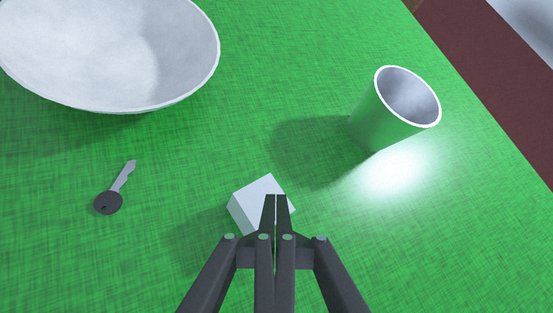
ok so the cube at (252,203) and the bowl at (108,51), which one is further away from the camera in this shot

the bowl

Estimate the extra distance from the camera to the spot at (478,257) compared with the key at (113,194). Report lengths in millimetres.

approx. 87 millimetres

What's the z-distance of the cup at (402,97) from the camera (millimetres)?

approx. 313 millimetres

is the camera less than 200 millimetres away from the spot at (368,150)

no

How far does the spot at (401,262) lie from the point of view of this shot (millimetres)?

approx. 264 millimetres

